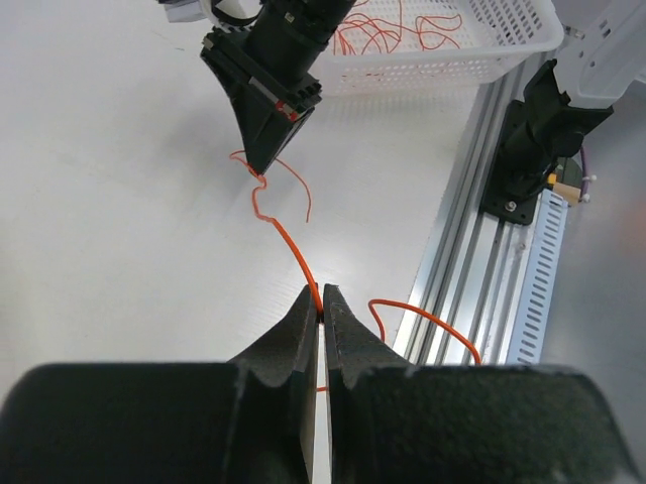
Measure point 446,119 to point 30,340, straight line.
A: 932 millimeters B: 572 millimeters
B
Is it point 30,340 or point 154,143 that's closer to the camera?
A: point 30,340 B: point 154,143
A
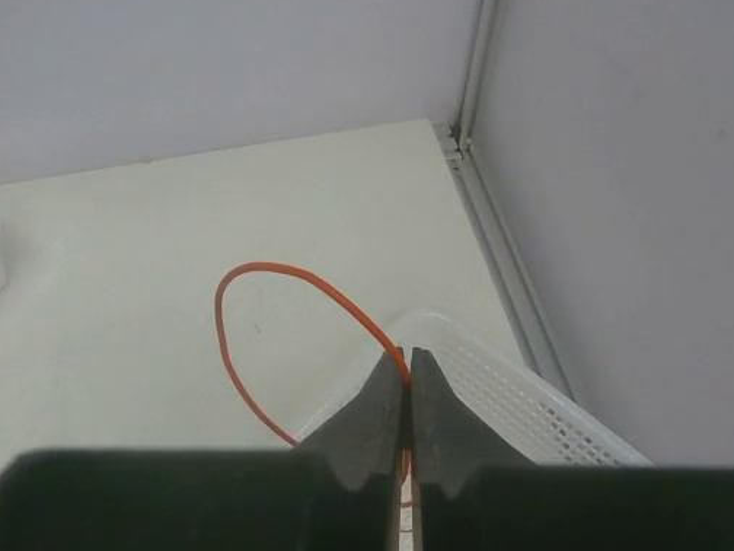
Measure point 245,43 to point 373,114, straight line.
A: 100 millimeters B: 213 millimeters
B
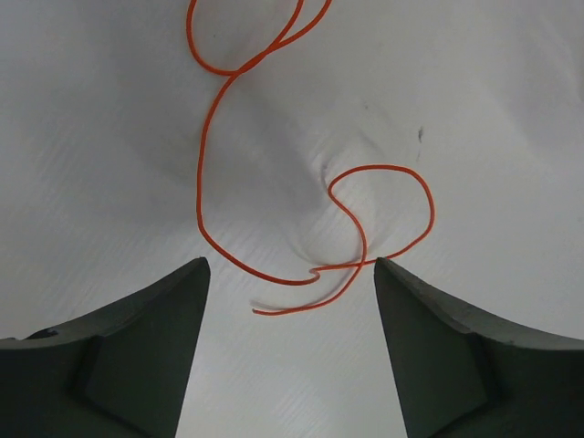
Measure point 354,130 to point 304,213, straight line.
A: 63 millimeters B: 44 millimeters C: 89 millimeters
B
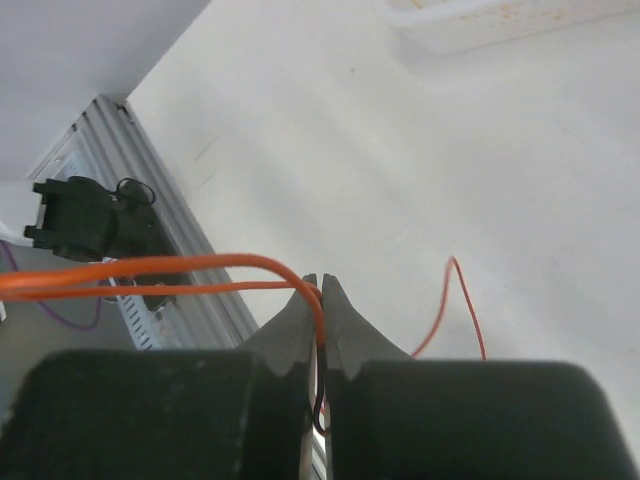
Measure point 612,210 to point 342,53, straight line.
A: 640 millimeters B: 1233 millimeters C: 173 millimeters D: 332 millimeters
D
